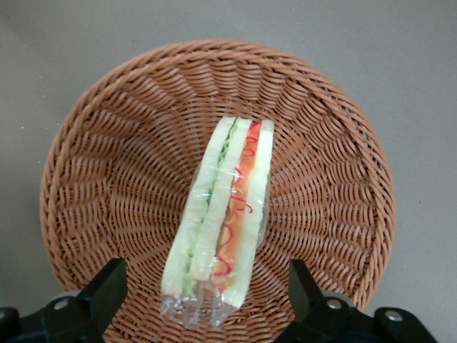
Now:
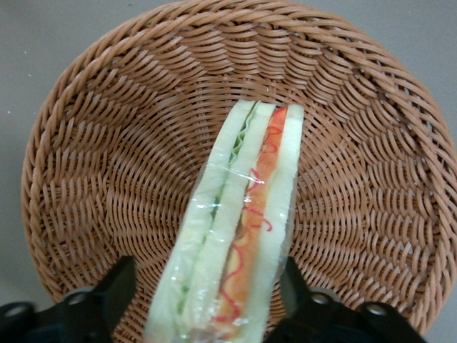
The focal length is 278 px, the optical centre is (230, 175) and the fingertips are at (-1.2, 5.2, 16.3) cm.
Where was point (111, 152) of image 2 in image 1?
[115, 160]
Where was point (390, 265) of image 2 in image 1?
[346, 245]
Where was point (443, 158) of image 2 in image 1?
[376, 158]
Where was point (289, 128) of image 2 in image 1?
[263, 138]
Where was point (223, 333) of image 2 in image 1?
[221, 283]
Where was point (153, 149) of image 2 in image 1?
[152, 157]
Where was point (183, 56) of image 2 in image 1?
[179, 82]
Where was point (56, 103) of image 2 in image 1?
[76, 119]
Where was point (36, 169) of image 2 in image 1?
[56, 173]
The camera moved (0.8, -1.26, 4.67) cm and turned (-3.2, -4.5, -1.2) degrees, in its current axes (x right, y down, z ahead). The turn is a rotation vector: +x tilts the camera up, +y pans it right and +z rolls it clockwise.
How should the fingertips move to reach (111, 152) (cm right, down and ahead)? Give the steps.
In image 1: (115, 160)
Lens distortion: small
Corrected for the turn = (115, 160) rotated by (3.2, 4.5, 1.2) degrees = (140, 143)
Parallax in x = 140 - 111 = 29 px
Pixels from centre = 140 - 230 = -90 px
Depth = (focal length · move right - pixels from centre · move ahead) / parallax = (278 · 0.8 - (-90) · 4.67) / 29 = (222.4 - (-420.3)) / 29 = 642.7 / 29 = 22.2 cm
Right of the camera = (x - centre x) · depth / focal length = (111 - 230) · 22.2 / 278 = -9.5 cm
Down from the camera = (y - centre y) · depth / focal length = (152 - 175) · 22.2 / 278 = -1.8 cm
Offset = (right, down, depth) - fingertips = (-9.5, -1.8, 22.2) - (-1.2, 5.2, 16.3) = (-8.3, -7.0, 5.9) cm
Between the fingers? no
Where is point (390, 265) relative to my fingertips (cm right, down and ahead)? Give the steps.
In image 1: (346, 245)
Lens distortion: small
Corrected for the turn = (346, 245) rotated by (3.2, 4.5, 1.2) degrees = (369, 234)
Parallax in y = 234 - 265 = -31 px
Pixels from centre = 234 - 175 = 59 px
Depth = (focal length · move down - pixels from centre · move ahead) / parallax = (278 · (-1.26) - 59 · 4.67) / (-31) = (-350.28 - 275.53) / (-31) = -625.81 / (-31) = 20.2 cm
Right of the camera = (x - centre x) · depth / focal length = (390 - 230) · 20.2 / 278 = 11.6 cm
Down from the camera = (y - centre y) · depth / focal length = (265 - 175) · 20.2 / 278 = 6.5 cm
Offset = (right, down, depth) - fingertips = (11.6, 6.5, 20.2) - (-1.2, 5.2, 16.3) = (12.8, 1.3, 3.9) cm
Between the fingers? no
